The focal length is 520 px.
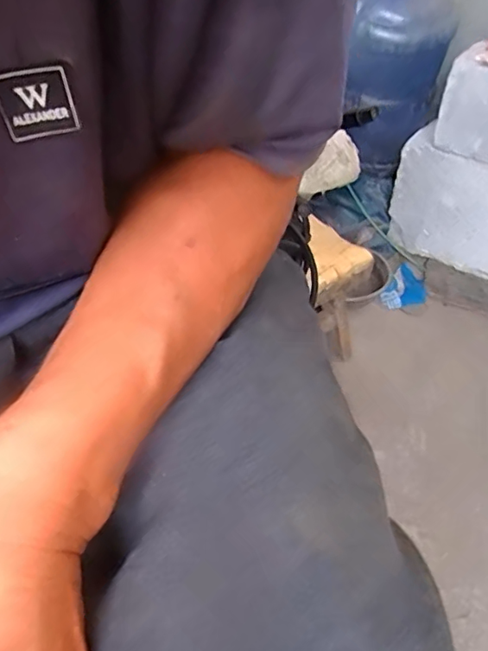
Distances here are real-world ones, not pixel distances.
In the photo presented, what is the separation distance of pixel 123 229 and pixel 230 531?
140 mm

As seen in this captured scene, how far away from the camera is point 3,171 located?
0.596 feet

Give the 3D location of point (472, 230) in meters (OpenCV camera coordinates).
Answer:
(0.458, -0.189, 1.033)

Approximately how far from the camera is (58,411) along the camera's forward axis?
17.4 centimetres

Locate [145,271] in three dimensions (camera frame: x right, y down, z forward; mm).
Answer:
(-40, -21, 219)

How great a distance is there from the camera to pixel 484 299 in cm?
102.9

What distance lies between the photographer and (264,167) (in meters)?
0.244

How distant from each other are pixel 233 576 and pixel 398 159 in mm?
1069

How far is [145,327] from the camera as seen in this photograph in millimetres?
203

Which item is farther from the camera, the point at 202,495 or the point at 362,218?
the point at 362,218

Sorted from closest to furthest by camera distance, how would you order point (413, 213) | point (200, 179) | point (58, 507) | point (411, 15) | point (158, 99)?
point (58, 507), point (158, 99), point (200, 179), point (411, 15), point (413, 213)

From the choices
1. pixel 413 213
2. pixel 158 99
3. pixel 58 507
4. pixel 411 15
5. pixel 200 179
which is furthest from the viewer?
pixel 413 213

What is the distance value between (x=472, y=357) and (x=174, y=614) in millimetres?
884

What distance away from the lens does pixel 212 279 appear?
0.227m

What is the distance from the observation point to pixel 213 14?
0.574ft

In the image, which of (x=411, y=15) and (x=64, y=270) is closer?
(x=64, y=270)

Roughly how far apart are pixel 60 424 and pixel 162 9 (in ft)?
0.433

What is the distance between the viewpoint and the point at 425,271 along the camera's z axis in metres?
1.115

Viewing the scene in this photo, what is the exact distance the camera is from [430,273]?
1.109 meters

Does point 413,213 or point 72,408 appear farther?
point 413,213

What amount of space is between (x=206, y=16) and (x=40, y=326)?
0.603 feet

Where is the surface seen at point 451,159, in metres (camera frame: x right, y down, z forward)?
(0.393, -0.312, 0.990)

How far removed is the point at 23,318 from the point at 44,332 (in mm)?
21
